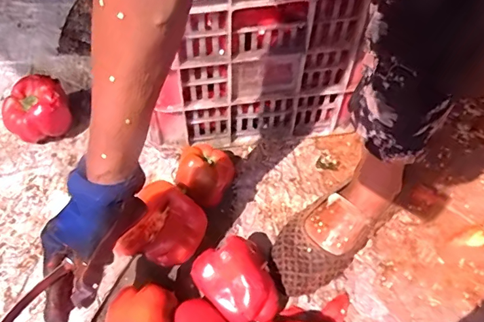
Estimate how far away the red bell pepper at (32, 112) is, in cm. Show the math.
Opposite edges: (1, 108), (70, 108)
Actual size ≈ 10.9 cm
Size in the image = 70 - 1 = 69 px
Focal length ≈ 450 px
Depth = focal length × actual size / size in the image = 450 × 10.9 / 69 = 71.1 cm
